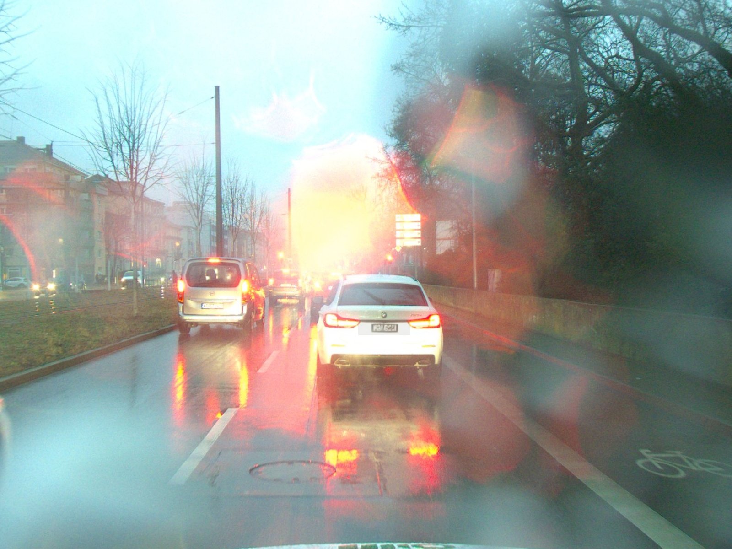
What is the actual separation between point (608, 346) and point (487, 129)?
1237 centimetres

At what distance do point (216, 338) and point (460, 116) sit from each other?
12.1 m

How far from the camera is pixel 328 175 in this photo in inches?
2078

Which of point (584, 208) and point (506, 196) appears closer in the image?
point (584, 208)

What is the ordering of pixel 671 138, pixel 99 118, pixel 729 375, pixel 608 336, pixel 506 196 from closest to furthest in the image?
pixel 729 375, pixel 608 336, pixel 671 138, pixel 99 118, pixel 506 196

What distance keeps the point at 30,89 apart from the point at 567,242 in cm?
1342

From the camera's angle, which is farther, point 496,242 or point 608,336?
point 496,242

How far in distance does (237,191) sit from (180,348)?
24855 mm

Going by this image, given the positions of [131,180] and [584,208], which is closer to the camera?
[584,208]

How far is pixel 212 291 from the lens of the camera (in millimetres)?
17242

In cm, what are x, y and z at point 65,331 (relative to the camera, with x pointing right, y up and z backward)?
(-709, -128, -1737)

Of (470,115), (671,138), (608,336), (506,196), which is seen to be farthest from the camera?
(470,115)

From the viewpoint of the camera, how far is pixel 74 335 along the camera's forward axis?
15493 millimetres

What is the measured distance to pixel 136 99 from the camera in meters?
20.7

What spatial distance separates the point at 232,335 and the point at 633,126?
985 centimetres

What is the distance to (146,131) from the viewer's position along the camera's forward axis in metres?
21.2

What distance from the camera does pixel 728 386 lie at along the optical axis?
30.3 ft

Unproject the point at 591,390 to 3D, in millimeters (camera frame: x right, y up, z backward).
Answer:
(4296, -2113, -14150)

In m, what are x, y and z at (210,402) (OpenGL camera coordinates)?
(-3.60, -2.82, -17.10)

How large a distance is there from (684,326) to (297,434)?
5.58 meters

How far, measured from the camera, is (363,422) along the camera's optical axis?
983 cm

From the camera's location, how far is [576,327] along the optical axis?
1515cm

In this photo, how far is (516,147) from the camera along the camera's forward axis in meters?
26.8
